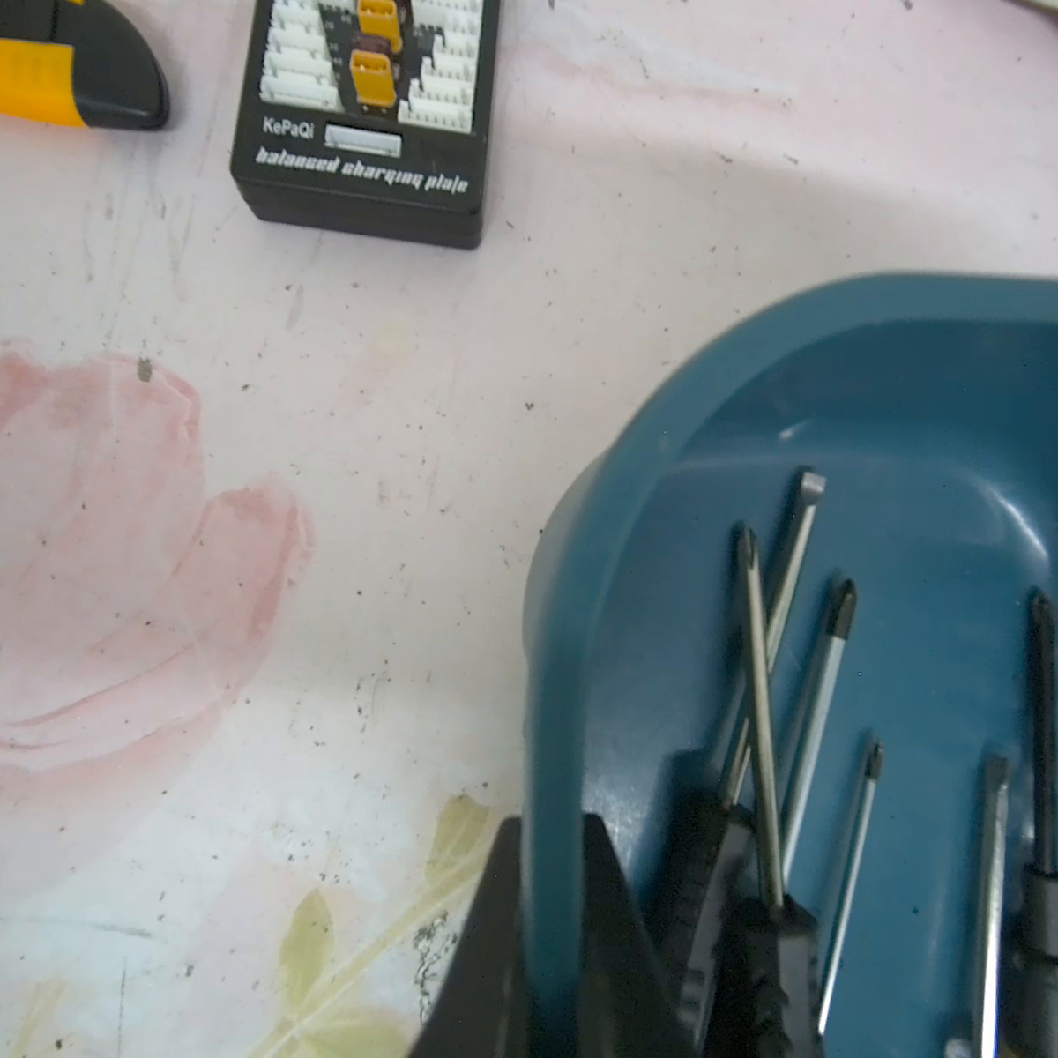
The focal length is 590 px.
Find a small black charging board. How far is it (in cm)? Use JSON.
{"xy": [361, 120], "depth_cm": 16.2}
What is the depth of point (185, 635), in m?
0.157
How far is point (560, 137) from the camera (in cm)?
18.5
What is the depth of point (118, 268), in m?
0.168
